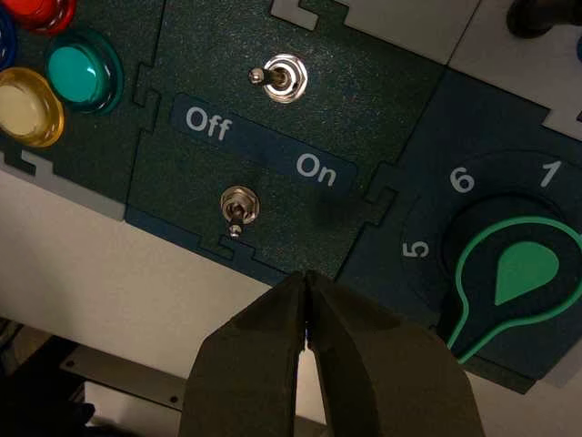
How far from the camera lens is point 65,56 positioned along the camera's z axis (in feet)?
0.470

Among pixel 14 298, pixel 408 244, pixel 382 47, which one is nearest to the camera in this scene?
pixel 382 47

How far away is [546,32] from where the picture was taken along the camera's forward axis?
0.121 meters

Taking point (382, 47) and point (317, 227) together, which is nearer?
point (382, 47)

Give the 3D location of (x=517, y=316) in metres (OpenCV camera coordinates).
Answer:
(0.081, 0.035, 0.140)

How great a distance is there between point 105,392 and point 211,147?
447 millimetres

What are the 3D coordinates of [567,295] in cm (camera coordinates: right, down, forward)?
(9.5, 2.6, 13.3)

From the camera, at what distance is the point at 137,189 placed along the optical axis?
0.562 ft

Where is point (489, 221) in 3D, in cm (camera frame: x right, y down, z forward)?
(6.6, 0.1, 13.0)

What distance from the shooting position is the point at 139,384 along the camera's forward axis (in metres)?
0.479

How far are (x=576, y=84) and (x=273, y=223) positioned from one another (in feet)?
0.382

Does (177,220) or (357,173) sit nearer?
(357,173)

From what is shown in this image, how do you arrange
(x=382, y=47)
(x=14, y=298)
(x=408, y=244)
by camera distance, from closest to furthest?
(x=382, y=47)
(x=408, y=244)
(x=14, y=298)

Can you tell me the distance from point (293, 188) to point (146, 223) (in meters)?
0.072

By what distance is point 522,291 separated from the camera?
0.440 ft

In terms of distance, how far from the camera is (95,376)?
18.70 inches

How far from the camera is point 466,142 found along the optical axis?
0.456ft

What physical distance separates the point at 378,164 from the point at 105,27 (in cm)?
11.7

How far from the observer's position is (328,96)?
14.1 centimetres

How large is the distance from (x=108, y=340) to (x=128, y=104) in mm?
259

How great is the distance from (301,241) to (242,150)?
4.6 centimetres

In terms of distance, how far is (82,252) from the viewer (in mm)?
302
